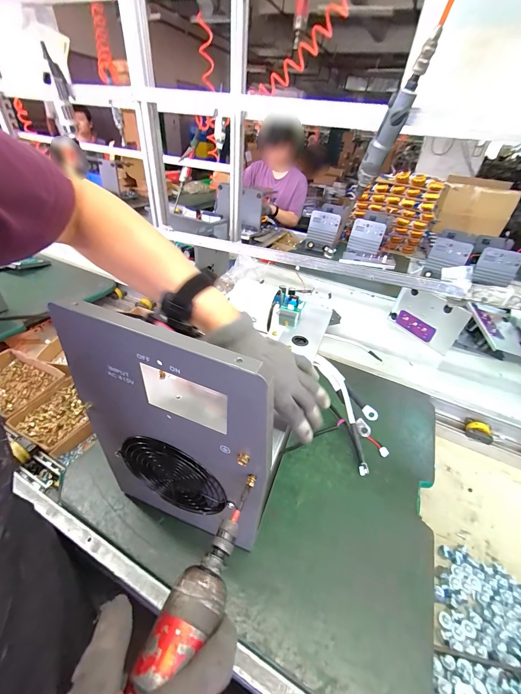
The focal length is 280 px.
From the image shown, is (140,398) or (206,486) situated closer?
(140,398)

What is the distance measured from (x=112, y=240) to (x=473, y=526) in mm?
790

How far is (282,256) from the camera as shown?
0.719 m

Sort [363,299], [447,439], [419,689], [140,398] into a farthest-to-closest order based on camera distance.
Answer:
[363,299]
[447,439]
[419,689]
[140,398]

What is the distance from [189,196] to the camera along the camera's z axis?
8.044ft

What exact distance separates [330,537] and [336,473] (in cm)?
11.7

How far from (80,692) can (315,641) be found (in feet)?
1.035

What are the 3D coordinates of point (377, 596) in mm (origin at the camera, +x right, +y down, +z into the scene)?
(158, 338, 374)

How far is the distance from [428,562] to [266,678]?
269 mm

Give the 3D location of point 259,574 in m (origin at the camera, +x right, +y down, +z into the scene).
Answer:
(-0.001, 0.322, 0.393)

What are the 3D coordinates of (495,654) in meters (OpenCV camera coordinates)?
(0.345, 0.451, 0.402)

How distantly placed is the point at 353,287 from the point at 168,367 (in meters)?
1.140

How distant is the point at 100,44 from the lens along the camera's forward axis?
1500 mm

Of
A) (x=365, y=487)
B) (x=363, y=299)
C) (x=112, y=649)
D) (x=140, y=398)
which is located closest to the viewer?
(x=112, y=649)

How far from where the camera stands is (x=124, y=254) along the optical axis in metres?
0.286

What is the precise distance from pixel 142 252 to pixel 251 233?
140.7 centimetres

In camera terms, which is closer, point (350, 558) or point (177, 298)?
point (177, 298)

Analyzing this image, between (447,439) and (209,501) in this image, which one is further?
(447,439)

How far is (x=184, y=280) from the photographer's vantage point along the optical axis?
300 mm

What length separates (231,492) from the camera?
315mm

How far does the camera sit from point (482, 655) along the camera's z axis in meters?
0.400

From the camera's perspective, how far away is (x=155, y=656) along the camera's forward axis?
0.557 ft

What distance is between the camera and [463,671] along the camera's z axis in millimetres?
383
